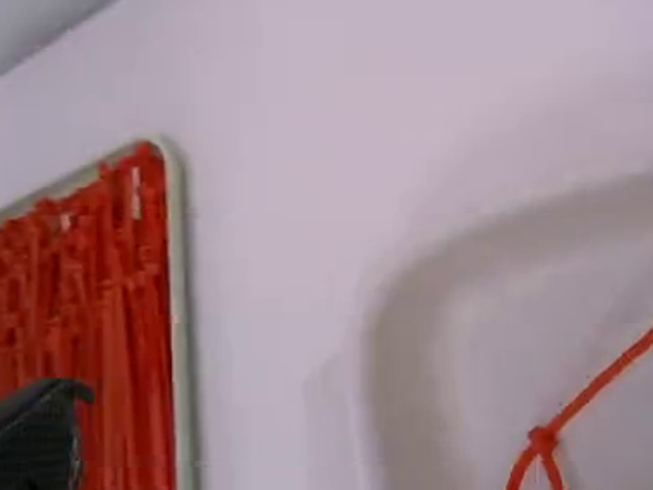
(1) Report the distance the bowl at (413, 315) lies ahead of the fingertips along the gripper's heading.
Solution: 0.150 m.
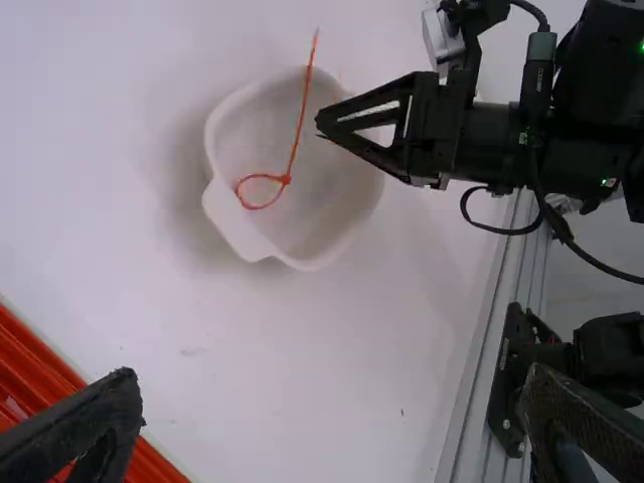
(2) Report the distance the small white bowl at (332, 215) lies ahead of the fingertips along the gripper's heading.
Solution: 0.279 m.
